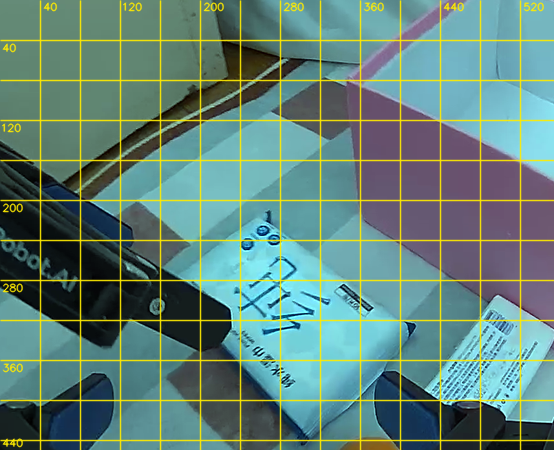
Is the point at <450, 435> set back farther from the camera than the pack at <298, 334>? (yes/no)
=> no
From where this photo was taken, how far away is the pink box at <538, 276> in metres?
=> Approximately 0.209 meters.
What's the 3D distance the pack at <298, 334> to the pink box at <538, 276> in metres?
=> I get 0.124 meters.
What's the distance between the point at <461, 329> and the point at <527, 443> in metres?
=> approx 0.180 meters
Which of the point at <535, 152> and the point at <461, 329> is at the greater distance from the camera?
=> The point at <535, 152>, I'd say.
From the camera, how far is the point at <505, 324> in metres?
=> 0.225 meters from the camera.
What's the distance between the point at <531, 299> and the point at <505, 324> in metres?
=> It's about 0.019 meters.
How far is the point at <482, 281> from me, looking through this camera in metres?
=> Approximately 0.249 meters.
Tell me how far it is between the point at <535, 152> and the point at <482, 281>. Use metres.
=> About 0.134 meters, straight-line.
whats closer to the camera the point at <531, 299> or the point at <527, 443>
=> the point at <527, 443>
